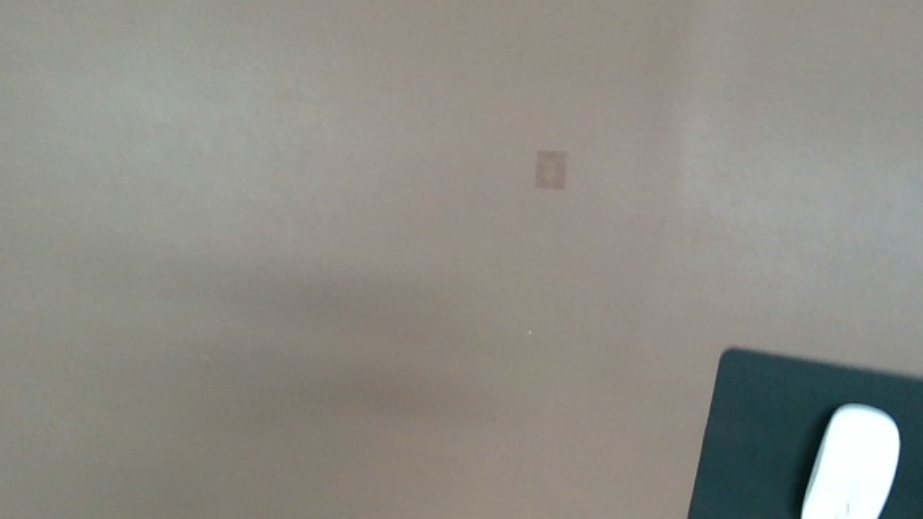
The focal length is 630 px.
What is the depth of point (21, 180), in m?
0.551
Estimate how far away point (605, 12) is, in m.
0.489
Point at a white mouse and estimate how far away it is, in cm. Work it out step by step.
Position in the image: (859, 452)
Opposite edges: (816, 464), (889, 487)
Size in the image = sqrt((889 - 816)^2 + (487 - 464)^2) = 77 px
Actual size ≈ 6.0 cm
Depth = focal length * actual size / size in the image = 630 * 6.0 / 77 = 49.1 cm
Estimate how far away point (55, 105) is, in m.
0.540
